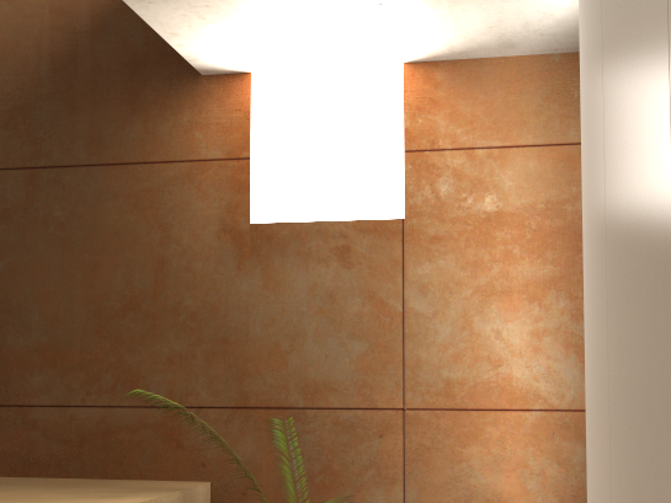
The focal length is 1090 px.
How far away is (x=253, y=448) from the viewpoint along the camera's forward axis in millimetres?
4131

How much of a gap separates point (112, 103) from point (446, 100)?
4.39 ft

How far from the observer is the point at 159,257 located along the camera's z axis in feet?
14.1

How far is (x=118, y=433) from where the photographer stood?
424cm

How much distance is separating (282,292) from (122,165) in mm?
842

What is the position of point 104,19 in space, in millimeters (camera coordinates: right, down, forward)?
(-944, -947, 4460)

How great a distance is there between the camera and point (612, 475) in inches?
61.1

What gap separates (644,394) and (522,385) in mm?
2949

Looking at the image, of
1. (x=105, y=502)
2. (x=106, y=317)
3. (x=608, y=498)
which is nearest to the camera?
(x=608, y=498)

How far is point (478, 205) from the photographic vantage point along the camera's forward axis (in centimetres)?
409

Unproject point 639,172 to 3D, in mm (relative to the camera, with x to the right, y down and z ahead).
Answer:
(303, -78, 1109)

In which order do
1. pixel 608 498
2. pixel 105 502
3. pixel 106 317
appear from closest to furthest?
pixel 608 498 → pixel 105 502 → pixel 106 317

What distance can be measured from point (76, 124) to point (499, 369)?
76.7 inches

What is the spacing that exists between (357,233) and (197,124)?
0.78m

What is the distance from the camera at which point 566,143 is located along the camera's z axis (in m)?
4.06

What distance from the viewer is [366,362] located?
4.09m

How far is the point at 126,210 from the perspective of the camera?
4.34 metres

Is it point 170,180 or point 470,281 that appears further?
point 170,180

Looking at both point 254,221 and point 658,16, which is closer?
point 658,16

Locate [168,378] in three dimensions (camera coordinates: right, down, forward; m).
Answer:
(-0.65, 0.50, 4.23)

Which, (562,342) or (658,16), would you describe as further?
(562,342)

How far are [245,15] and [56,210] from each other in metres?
1.27

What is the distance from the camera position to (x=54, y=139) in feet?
14.6
